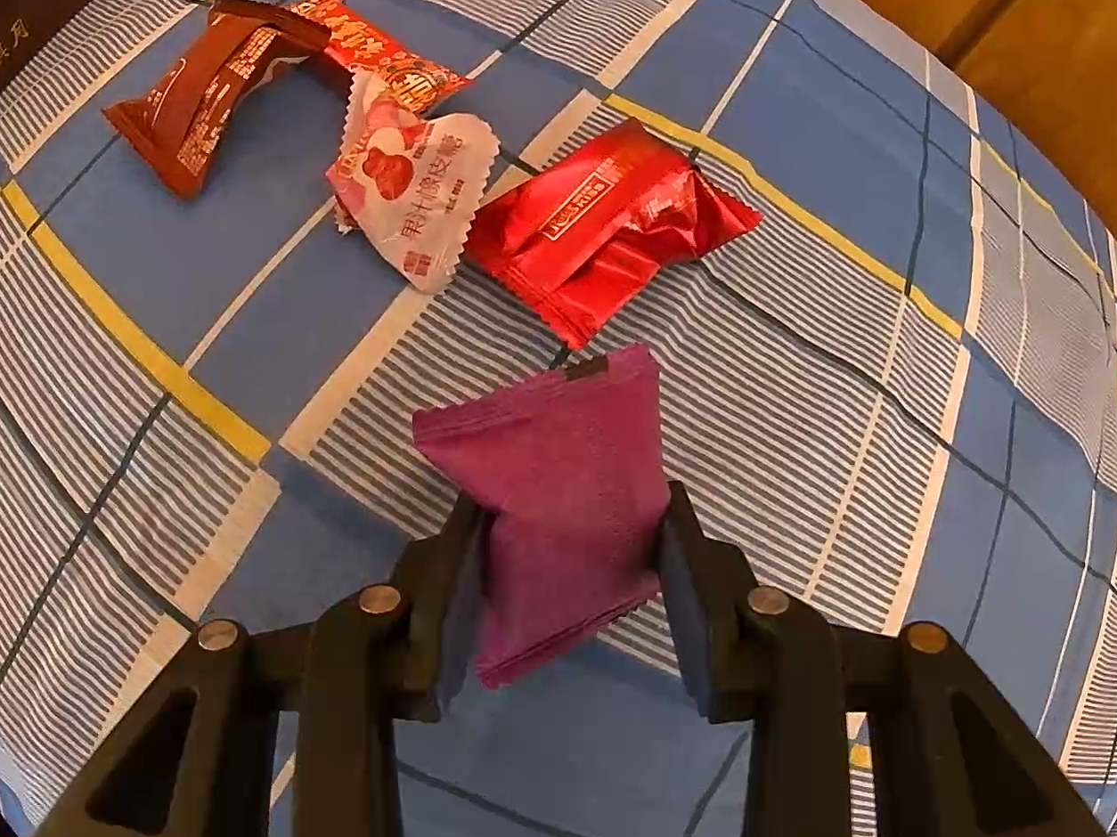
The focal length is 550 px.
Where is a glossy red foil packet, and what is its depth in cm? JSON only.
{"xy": [581, 237], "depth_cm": 13.8}
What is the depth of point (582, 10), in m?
0.20
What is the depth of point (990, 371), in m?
0.18
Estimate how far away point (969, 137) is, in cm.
23.6
